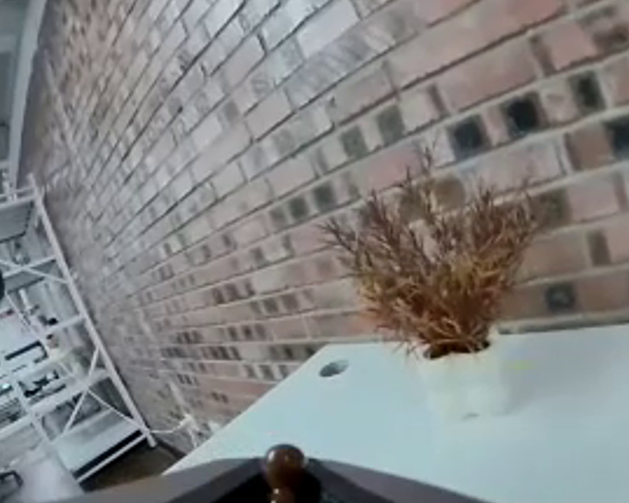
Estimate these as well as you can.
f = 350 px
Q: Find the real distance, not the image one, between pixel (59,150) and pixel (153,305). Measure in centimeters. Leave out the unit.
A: 98.5
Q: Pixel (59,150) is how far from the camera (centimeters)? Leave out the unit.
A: 149.8
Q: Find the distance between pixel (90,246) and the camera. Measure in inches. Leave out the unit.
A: 62.8
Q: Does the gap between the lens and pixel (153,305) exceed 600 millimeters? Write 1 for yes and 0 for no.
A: 1
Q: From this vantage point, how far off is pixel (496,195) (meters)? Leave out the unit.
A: 0.454
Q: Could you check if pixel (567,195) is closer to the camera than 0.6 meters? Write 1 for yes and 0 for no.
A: 1
